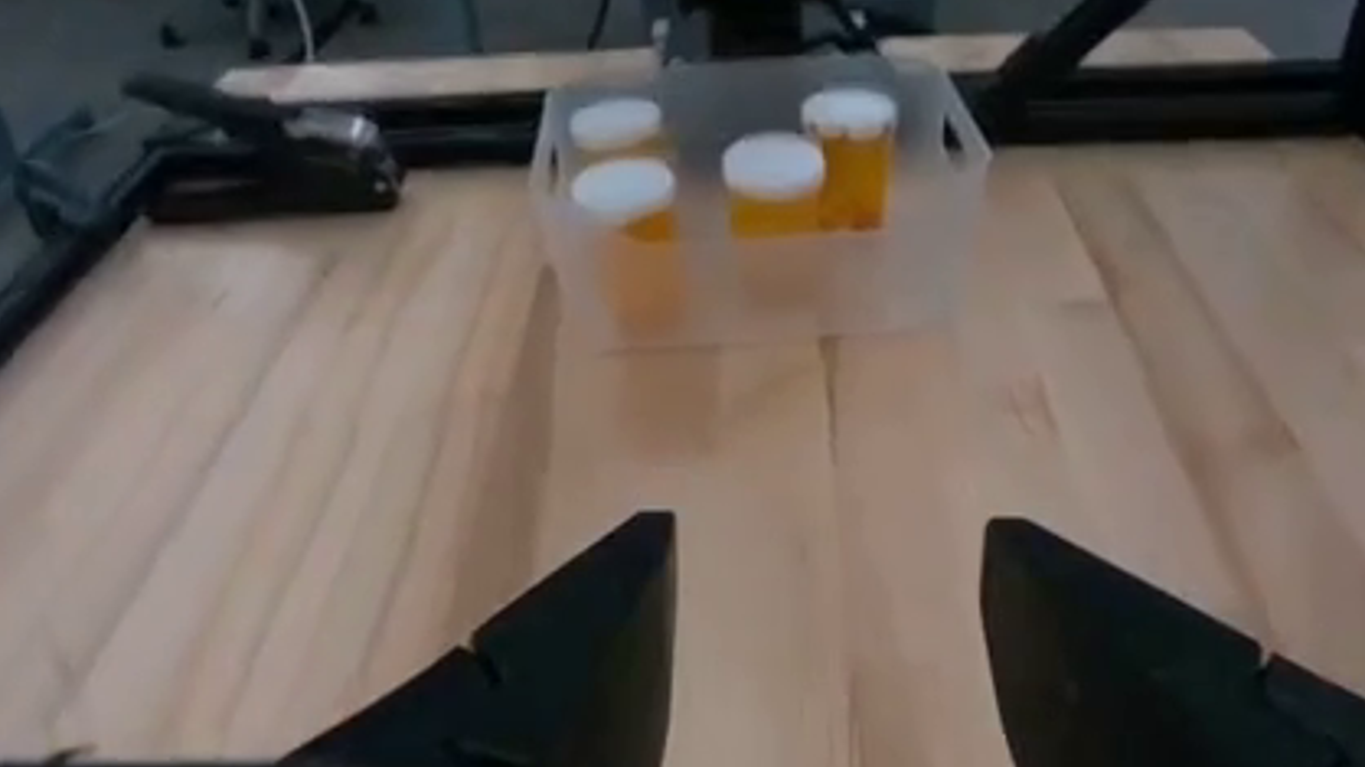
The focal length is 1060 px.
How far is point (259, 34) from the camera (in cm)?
323.3
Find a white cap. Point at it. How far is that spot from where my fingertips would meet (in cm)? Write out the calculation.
Where the fingertips would meet: pixel (850, 577), depth ~ 11.0 cm
White cap: pixel (769, 158), depth ~ 47.3 cm
Ahead = object depth - fingertip depth = 47.3 - 11.0 = 36.3 cm
Right of the fingertips ~ -0.3 cm
Down from the fingertips ~ -12.4 cm
Straight-line distance = sqrt(ahead**2 + right**2 + down**2) = sqrt(36.3**2 + (-0.3)**2 + (-12.4)**2) = 38.4 cm
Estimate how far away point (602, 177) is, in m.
0.46
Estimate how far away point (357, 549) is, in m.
0.39
